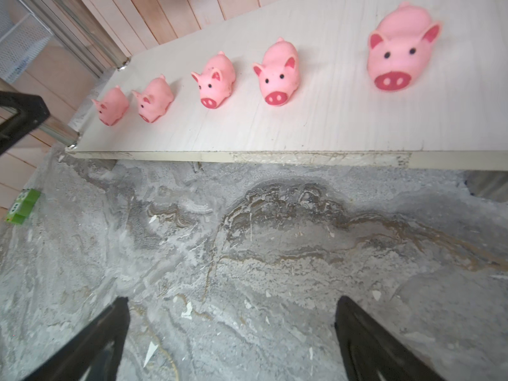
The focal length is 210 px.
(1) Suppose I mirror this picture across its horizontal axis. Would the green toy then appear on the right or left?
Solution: left
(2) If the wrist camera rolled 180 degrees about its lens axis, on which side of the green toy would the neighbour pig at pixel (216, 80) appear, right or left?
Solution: left
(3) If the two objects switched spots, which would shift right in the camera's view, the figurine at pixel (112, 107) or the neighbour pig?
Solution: the figurine
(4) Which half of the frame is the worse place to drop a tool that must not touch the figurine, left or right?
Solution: left
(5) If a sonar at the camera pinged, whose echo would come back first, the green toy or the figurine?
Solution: the figurine
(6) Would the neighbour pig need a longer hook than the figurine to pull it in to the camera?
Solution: no
